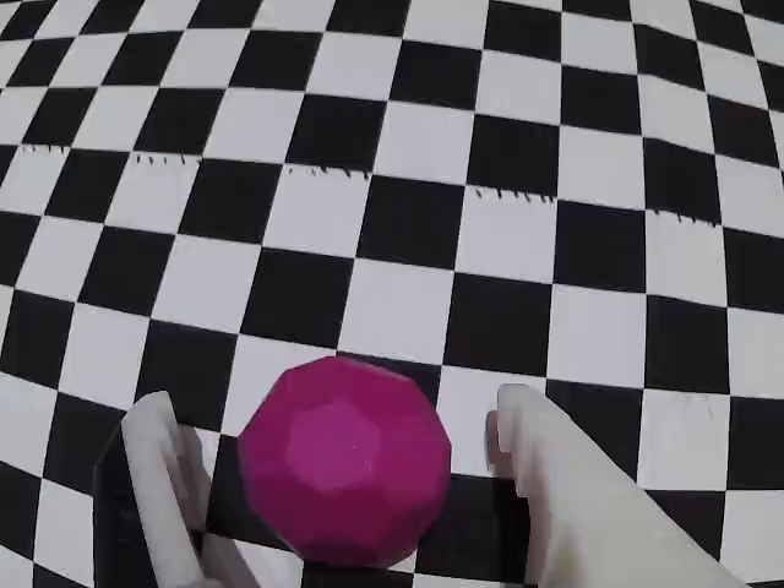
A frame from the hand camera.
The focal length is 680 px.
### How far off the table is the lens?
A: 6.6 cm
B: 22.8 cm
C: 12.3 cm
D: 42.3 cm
C

